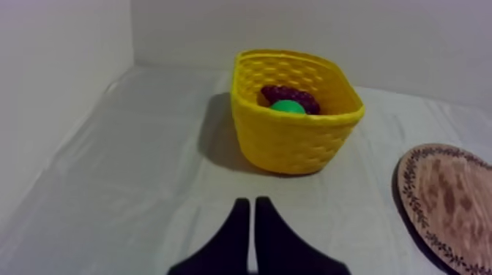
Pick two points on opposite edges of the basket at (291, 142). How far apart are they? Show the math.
Real size ≈ 16.2 cm
Edges: (232, 105), (358, 121)
Size in the image = √((358 - 232)² + (121 - 105)²) = 127 px
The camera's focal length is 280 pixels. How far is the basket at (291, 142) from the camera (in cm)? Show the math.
Depth = focal length × real size / size in the image = 280 × 16.2 / 127 = 35.7 cm
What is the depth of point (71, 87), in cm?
44.2
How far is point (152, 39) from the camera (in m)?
0.654
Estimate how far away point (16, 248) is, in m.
0.260
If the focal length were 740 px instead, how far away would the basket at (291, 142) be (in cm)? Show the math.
Depth = focal length × real size / size in the image = 740 × 16.2 / 127 = 94.4 cm
